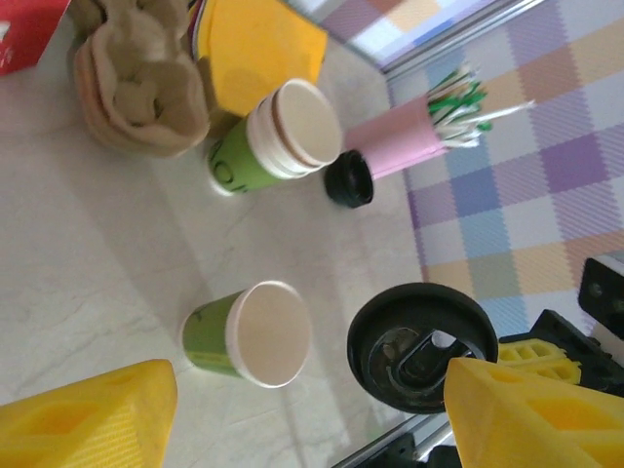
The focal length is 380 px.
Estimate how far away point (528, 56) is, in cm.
73.7
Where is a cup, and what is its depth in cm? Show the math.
Position in the image: (252, 335)
Endpoints: (194, 311), (309, 345)
Size in pixels = √((309 − 194)² + (345 − 311)²) = 120 px
Physical size ≈ 11.4 cm
Depth = focal length × physical size / size in pixels = 380 × 11.4 / 120 = 36.1 cm
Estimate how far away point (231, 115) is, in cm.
42.1
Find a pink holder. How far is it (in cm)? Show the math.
Position in the image: (400, 138)
Endpoints: (383, 114), (403, 168)
Size in pixels = √((403 − 383)² + (168 − 114)²) = 58 px
Physical size ≈ 9.6 cm
Depth = focal length × physical size / size in pixels = 380 × 9.6 / 58 = 62.9 cm
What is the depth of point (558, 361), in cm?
23.3
